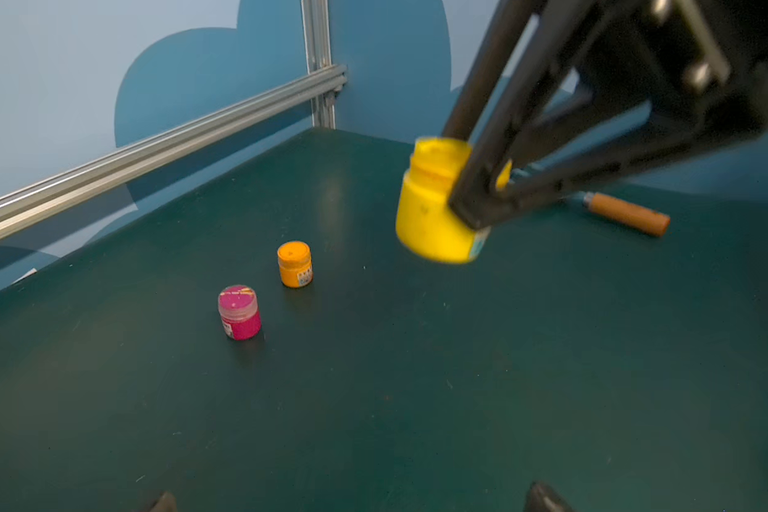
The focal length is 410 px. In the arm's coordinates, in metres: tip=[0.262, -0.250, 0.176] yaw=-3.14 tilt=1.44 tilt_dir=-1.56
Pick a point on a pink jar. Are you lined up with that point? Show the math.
Pink jar: at (238, 315)
Spot straight below the gripper: below the picture
Error right in the picture ≈ -0.099 m
Error up in the picture ≈ 0.211 m
Picture right, in the arm's axes = (cos(yaw), sin(yaw)) = (cos(-3.14), sin(-3.14)) = (-1.000, -0.002)
Picture up, in the arm's axes = (-sin(yaw), cos(yaw)) = (0.002, -1.000)
Move = error right · picture right + error up · picture up = -0.099 · (-1.000, -0.002) + 0.211 · (0.002, -1.000) = (0.099, -0.211) m
Target = tip + move = (0.262, -0.250) + (0.099, -0.211) = (0.361, -0.461) m
Length of the move = √(0.099² + (-0.211)²) = 0.233 m
Lined up (within 0.02 m)? 0.233 ≥ 0.02, so no
